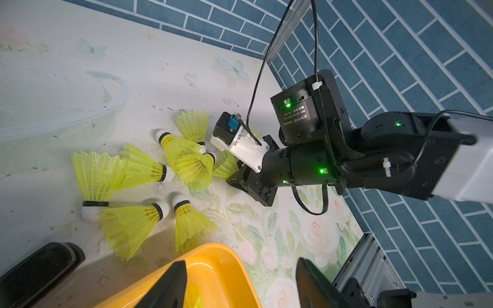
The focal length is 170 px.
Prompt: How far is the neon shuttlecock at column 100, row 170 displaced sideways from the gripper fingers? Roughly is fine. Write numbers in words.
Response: Left: one hundred seventy-three millimetres.

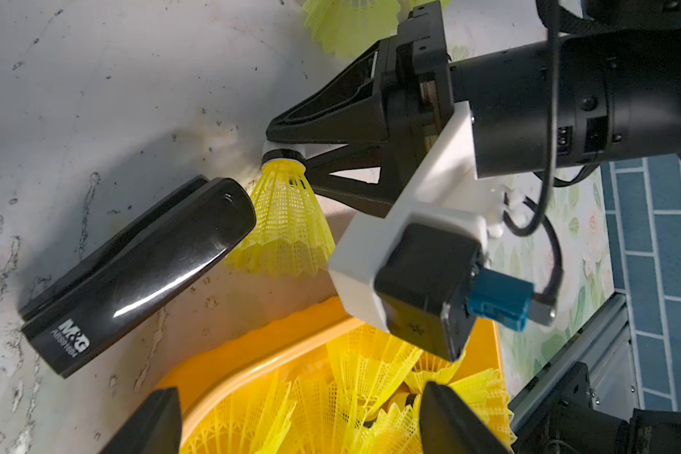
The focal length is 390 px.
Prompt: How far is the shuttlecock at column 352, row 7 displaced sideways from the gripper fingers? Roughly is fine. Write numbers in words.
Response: Right: thirty-seven millimetres.

